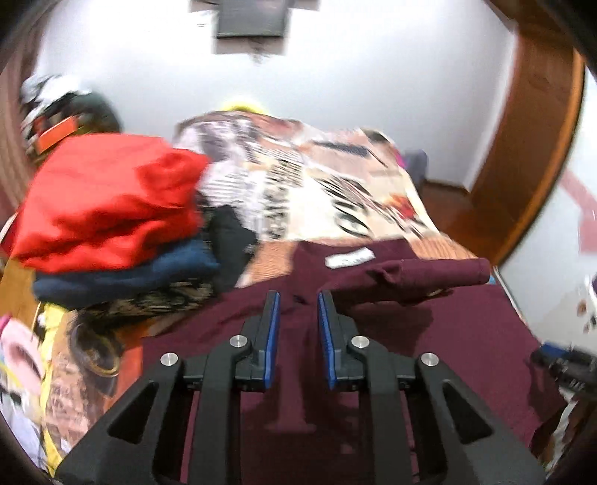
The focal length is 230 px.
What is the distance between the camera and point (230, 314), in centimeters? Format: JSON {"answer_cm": 25.2}
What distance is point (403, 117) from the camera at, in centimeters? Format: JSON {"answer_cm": 133.6}
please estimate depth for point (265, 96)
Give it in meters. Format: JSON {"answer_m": 1.164}
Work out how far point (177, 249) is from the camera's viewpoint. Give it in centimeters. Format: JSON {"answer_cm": 20.2}
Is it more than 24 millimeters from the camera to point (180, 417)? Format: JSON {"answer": true}
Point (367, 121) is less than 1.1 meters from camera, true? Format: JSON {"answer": false}
